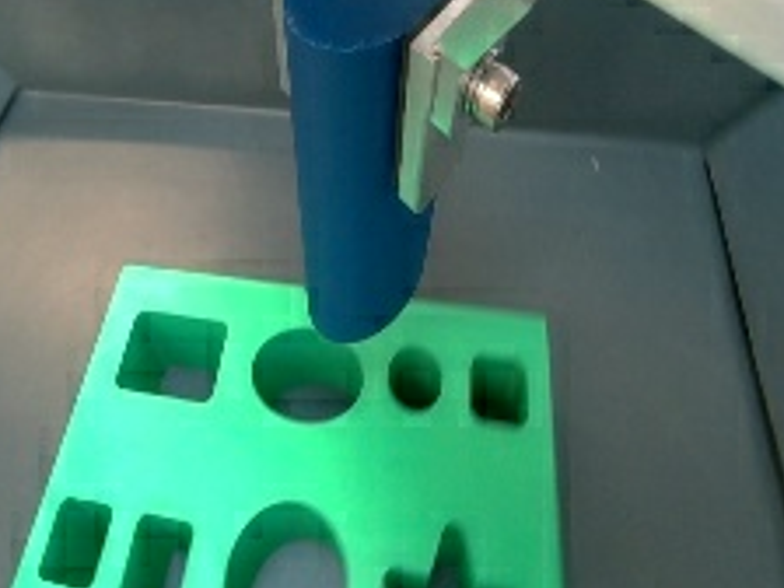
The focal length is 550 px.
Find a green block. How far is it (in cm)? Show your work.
Pixel: (180, 456)
Opposite edges: (54, 472), (554, 472)
Apparent size = 554 − 54 = 500 px
Actual size ≈ 23.1 cm
Distance = focal length × actual size ÷ apparent size = 550 × 23.1 ÷ 500 = 25.4 cm
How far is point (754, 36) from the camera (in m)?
0.064
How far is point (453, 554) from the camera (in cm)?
24.7
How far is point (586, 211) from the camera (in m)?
0.366
